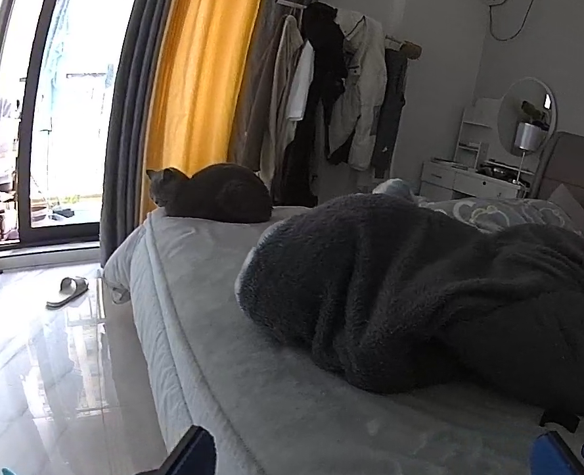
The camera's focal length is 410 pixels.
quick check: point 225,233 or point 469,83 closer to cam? point 225,233
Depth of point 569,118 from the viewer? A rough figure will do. 6 feet
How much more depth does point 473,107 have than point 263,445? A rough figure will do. 7 feet
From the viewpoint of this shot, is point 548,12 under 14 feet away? yes
